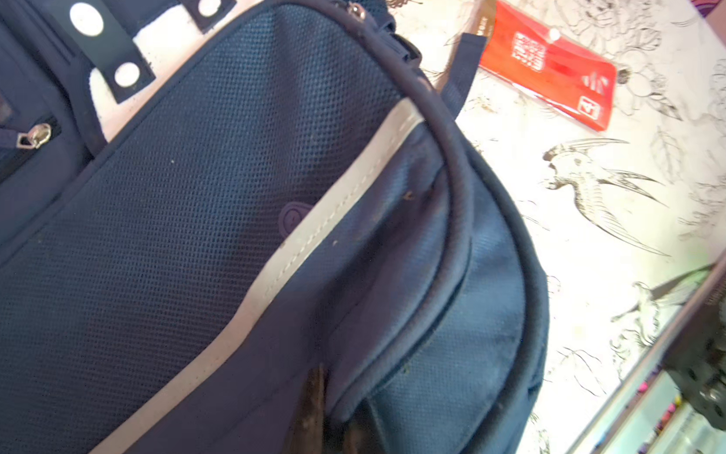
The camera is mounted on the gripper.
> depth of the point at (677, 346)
approx. 31 centimeters
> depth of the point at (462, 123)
approx. 29 centimeters
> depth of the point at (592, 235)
approx. 31 centimeters
